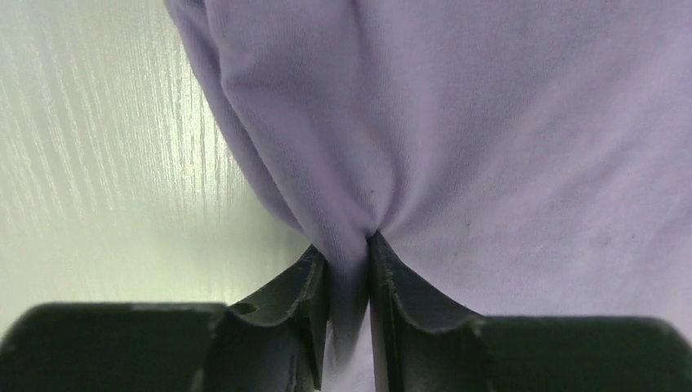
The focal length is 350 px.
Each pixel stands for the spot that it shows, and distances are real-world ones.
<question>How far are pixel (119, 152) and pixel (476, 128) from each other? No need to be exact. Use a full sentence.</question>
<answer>Measured in 3D, the distance from pixel (119, 152) to pixel (476, 128) is 5 in.</answer>
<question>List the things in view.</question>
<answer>A piece of lavender fabric, two black gripper fingers and a pale surface are in view.</answer>
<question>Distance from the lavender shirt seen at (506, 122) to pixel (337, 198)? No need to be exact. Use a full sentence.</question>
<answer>The direct distance between pixel (337, 198) and the lavender shirt seen at (506, 122) works out to 3 in.</answer>
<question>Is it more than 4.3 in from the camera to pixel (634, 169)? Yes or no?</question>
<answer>yes</answer>
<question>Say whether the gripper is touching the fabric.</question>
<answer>Yes, the gripper is touching the fabric.</answer>
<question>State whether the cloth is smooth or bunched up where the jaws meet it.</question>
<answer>Bunched up</answer>
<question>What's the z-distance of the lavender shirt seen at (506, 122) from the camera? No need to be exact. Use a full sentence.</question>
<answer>Along the camera's viewing axis, the lavender shirt seen at (506, 122) is 5 in out.</answer>
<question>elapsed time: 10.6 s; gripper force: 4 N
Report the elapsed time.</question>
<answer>10.6 s</answer>
